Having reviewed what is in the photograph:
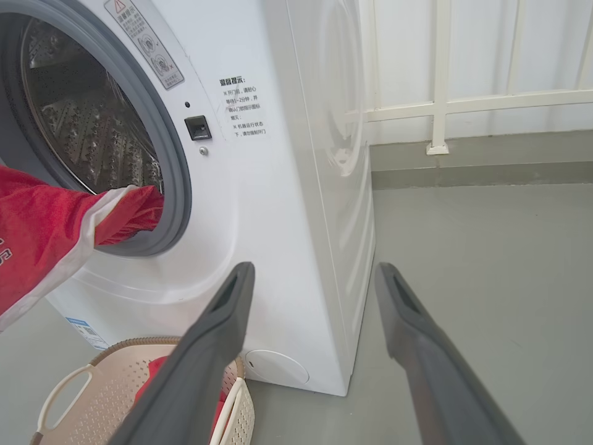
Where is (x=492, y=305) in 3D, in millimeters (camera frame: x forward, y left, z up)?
(533, -352, -149)

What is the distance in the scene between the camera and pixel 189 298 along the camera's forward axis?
0.41 metres

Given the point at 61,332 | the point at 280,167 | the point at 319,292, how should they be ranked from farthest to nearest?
the point at 61,332, the point at 319,292, the point at 280,167

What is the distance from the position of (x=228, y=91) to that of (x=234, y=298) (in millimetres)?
190

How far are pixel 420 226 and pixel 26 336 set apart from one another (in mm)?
1004

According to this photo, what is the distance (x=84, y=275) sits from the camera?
1.549ft

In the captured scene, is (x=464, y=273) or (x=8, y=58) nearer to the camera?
(x=8, y=58)

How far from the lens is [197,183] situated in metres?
0.31

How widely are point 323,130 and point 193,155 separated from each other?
13.3 cm

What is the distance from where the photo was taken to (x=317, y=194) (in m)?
0.30

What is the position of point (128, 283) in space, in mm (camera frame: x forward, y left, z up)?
(462, 253, -93)

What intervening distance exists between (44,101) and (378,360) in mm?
644

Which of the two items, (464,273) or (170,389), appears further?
(464,273)

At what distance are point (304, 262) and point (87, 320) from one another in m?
0.49

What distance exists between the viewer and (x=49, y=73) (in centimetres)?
43.7

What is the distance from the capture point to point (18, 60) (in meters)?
0.36

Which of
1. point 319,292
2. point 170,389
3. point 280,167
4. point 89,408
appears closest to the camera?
point 170,389

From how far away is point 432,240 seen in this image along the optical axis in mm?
700

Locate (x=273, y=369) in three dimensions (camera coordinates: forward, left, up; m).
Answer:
(0.445, 0.033, -0.216)

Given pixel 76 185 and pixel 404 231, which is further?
pixel 404 231

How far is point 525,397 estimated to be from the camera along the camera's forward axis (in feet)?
1.31

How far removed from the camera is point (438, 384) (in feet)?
0.20

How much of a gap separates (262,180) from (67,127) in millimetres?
468
